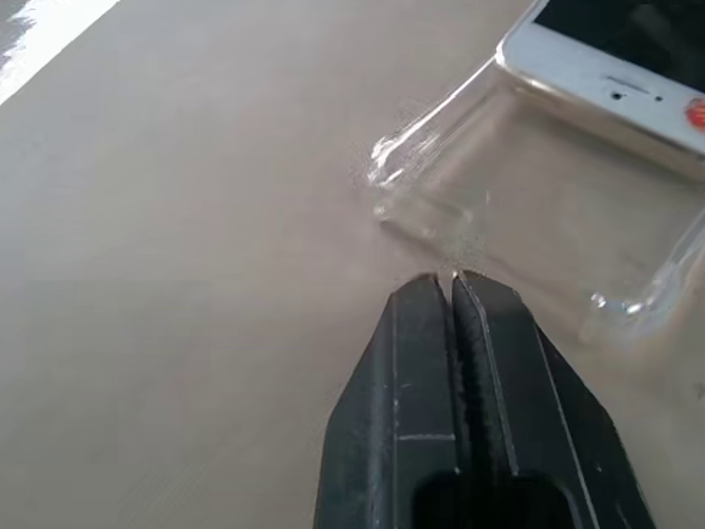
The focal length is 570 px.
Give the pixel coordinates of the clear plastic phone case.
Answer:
(538, 220)

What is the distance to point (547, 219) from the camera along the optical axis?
0.11 meters

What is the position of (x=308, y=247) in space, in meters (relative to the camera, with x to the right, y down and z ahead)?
(-0.009, -0.003, 0.115)

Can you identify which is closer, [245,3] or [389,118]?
[389,118]

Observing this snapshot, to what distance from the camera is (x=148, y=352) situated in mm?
108

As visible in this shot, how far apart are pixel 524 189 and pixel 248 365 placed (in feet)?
0.21

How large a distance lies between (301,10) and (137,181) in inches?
2.48

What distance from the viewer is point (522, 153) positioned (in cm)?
11.7

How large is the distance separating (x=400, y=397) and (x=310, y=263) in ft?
0.17

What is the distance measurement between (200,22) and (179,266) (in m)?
0.09

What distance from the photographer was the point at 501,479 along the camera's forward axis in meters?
0.06

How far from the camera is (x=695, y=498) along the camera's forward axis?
0.08 meters

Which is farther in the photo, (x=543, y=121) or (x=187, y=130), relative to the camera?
(x=187, y=130)

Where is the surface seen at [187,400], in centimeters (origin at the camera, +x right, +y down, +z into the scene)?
(-2.9, 2.4, 10.2)

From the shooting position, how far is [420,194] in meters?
0.13

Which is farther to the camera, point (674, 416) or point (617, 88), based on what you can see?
point (617, 88)

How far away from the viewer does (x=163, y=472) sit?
9.2cm

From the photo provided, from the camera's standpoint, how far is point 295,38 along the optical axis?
0.14m
